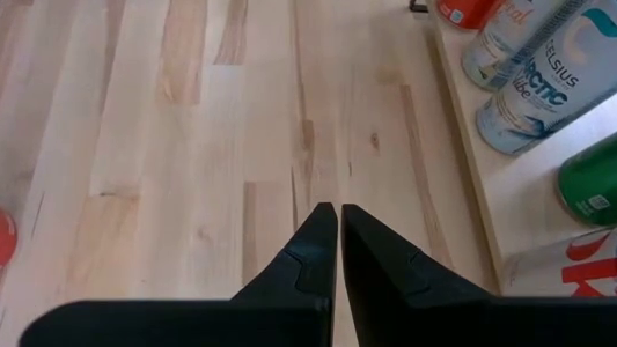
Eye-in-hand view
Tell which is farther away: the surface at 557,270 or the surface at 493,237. the surface at 493,237
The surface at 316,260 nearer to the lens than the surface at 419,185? yes
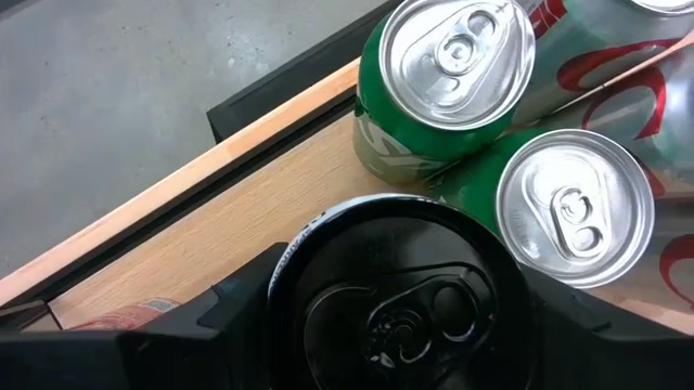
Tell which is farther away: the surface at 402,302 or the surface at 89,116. the surface at 89,116
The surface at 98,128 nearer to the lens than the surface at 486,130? no
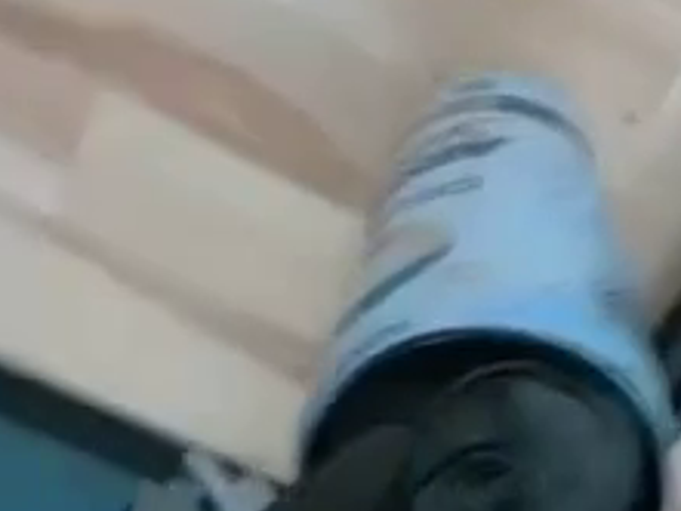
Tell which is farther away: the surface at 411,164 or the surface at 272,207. the surface at 272,207
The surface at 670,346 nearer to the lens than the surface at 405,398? no
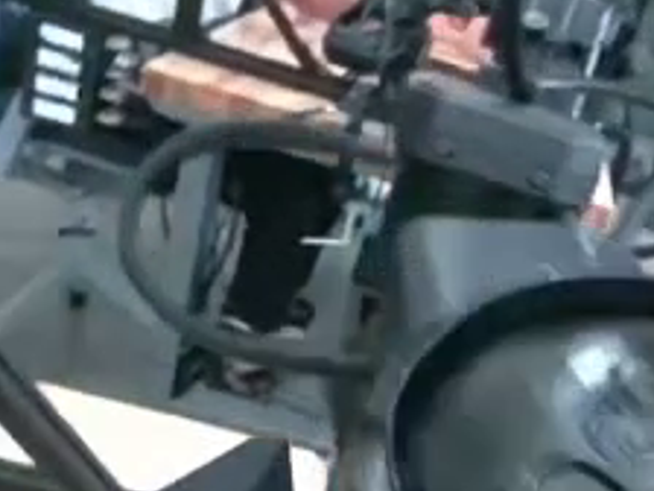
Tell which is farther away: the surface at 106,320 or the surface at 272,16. the surface at 106,320
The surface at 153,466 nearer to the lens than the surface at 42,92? yes
